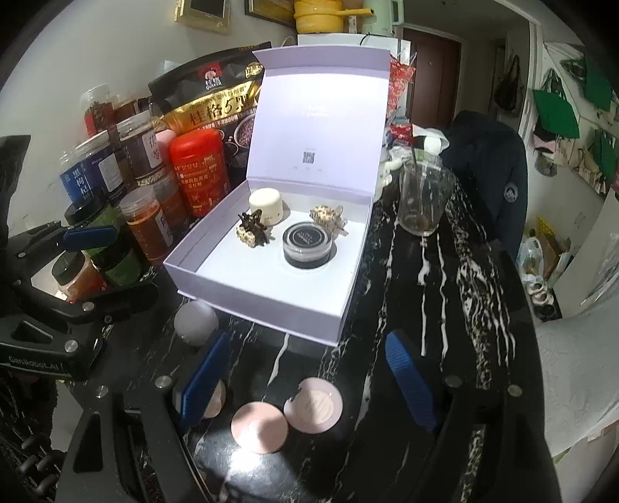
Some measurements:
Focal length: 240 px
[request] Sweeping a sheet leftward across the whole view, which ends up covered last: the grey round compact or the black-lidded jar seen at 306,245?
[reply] the grey round compact
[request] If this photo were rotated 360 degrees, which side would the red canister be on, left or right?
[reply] left
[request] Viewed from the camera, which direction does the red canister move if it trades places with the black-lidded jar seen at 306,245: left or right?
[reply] right
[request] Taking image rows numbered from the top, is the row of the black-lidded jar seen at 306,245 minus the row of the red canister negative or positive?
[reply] positive
